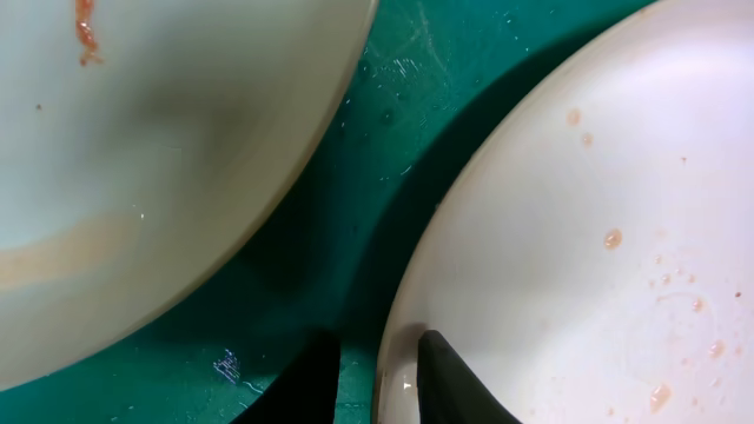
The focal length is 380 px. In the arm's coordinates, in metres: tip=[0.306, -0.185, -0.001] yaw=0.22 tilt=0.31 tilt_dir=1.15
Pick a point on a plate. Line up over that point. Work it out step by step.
Plate: at (580, 276)
Where the gripper would land: (371, 335)
Gap right in the picture ≈ 0.061 m
Gap up in the picture ≈ 0.012 m
Picture right, in the arm's axes = (cos(yaw), sin(yaw)) = (cos(0.22), sin(0.22)) = (0.976, 0.218)
Picture up, in the arm's axes = (-sin(yaw), cos(yaw)) = (-0.218, 0.976)
Move = gap right * picture right + gap up * picture up = 0.061 * (0.976, 0.218) + 0.012 * (-0.218, 0.976) = (0.057, 0.025) m
New position = tip + move = (0.306, -0.185) + (0.057, 0.025) = (0.363, -0.160) m
Length of the move = sqrt(0.057^2 + 0.025^2) = 0.062 m
Lined up before the move (within 0.02 m)? 0.062 >= 0.02, so no
